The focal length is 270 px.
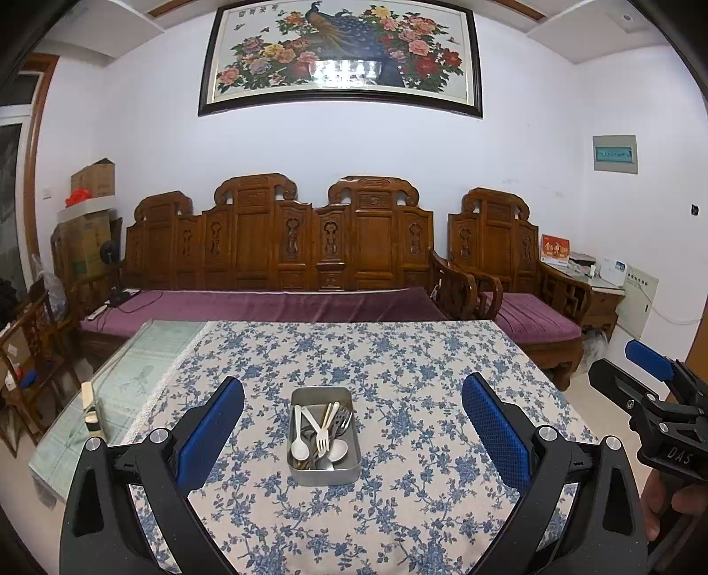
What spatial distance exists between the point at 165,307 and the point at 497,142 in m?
2.24

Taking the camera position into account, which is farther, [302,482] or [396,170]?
[396,170]

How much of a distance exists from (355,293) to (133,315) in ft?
4.14

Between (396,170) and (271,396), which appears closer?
(271,396)

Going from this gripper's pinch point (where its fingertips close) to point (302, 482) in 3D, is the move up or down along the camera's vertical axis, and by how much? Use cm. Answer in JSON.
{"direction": "down", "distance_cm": 26.4}

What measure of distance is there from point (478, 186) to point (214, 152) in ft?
5.48

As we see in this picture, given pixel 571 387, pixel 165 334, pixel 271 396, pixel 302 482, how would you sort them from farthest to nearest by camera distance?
pixel 571 387 → pixel 165 334 → pixel 271 396 → pixel 302 482

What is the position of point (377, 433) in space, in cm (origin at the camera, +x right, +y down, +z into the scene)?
(4.8, 26.5, 49.8)

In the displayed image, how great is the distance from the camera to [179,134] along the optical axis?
1.28 meters

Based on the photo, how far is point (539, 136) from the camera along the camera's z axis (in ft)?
4.35

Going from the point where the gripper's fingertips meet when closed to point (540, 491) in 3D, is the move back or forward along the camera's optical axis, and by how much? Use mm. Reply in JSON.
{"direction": "back", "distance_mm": 85}

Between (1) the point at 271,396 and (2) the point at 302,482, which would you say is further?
(1) the point at 271,396

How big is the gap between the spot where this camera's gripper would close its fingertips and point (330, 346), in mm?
676

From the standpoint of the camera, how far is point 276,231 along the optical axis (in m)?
1.49

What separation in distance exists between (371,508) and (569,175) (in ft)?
7.60

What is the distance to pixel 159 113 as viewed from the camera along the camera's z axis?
119.1 centimetres

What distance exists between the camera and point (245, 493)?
0.34 meters

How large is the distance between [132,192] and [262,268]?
1239 millimetres

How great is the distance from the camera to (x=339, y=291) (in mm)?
1532

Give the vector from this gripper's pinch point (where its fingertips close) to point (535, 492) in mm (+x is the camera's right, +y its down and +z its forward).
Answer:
(48, 16, -85)

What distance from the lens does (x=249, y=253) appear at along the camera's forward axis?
1496 millimetres

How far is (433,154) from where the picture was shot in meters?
1.41

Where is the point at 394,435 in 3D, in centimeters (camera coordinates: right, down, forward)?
(8.2, 26.7, 49.3)

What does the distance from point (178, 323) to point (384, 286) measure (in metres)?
1.09

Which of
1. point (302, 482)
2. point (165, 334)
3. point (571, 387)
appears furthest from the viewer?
point (571, 387)

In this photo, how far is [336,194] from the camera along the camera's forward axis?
4.804ft

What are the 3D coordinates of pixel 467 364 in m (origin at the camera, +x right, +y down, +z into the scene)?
(0.324, 0.180, 0.712)
